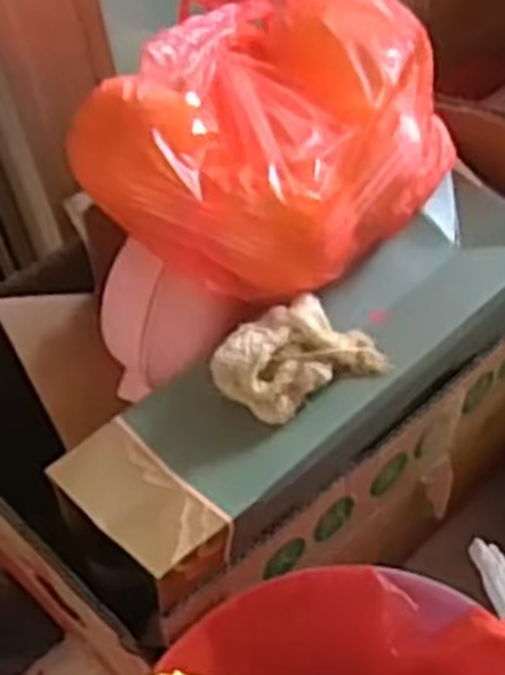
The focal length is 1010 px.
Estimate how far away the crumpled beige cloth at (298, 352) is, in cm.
58.9
